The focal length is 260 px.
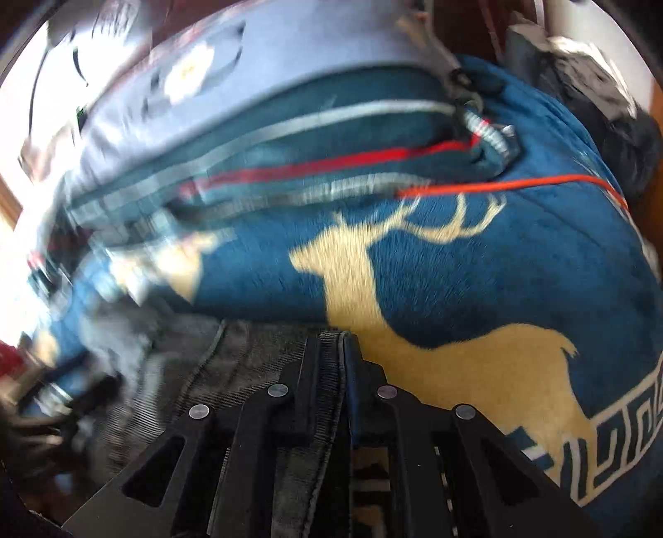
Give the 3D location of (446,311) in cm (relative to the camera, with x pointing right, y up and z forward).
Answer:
(6.1, -1.9, 12.3)

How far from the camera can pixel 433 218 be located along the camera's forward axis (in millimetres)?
152

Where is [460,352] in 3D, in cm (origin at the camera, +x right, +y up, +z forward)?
(6.5, -3.8, 11.1)

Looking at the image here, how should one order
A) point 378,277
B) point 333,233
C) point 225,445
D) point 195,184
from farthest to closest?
1. point 195,184
2. point 333,233
3. point 378,277
4. point 225,445

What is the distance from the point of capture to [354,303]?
0.455 ft

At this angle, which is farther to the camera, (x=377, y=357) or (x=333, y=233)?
(x=333, y=233)

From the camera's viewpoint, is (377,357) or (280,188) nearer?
(377,357)

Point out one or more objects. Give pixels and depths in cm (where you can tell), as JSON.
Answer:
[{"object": "blanket", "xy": [477, 269], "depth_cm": 12.8}, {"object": "pants", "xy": [257, 364]}]

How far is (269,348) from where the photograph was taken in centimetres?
12.7

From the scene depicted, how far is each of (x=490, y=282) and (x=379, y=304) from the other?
0.066 metres

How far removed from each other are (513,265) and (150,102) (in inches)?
16.79

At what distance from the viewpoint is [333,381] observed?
97mm

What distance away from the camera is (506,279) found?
120mm

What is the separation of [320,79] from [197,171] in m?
0.150

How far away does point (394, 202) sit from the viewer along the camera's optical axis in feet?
0.556

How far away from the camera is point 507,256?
0.125 metres

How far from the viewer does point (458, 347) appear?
0.112m

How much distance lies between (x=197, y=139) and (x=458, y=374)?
296 mm
